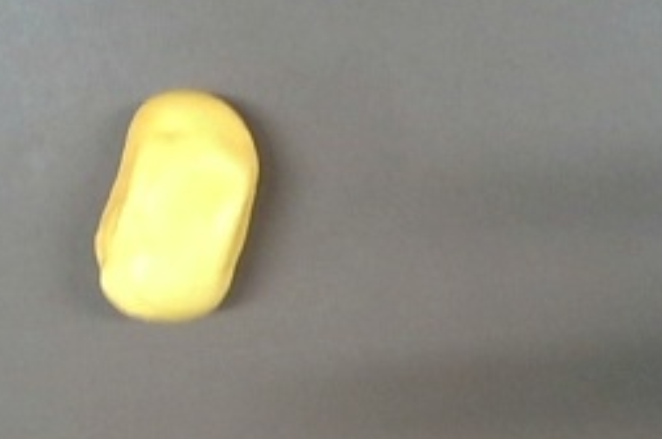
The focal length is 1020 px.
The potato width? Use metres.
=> Somewhere near 0.054 metres.
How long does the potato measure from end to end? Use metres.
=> Estimated 0.092 metres.
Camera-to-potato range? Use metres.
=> I'd estimate 0.390 metres.
